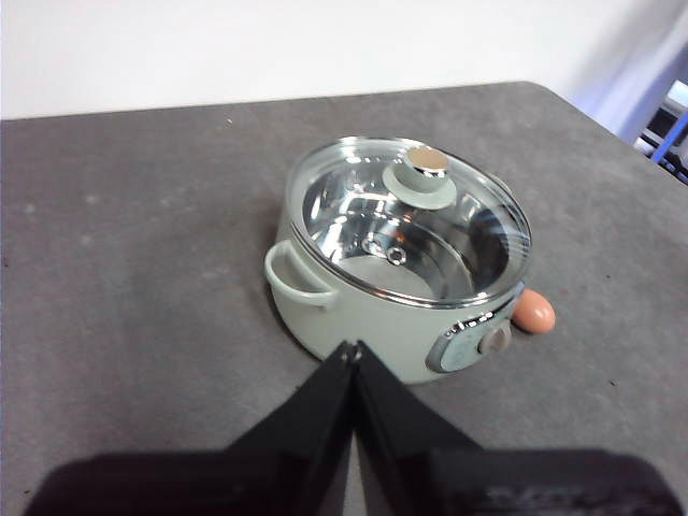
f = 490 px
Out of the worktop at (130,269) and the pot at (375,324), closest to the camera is the pot.
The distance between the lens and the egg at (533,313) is 543 mm.
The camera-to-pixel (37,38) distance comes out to 612 mm.
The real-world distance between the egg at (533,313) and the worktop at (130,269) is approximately 440 mm.
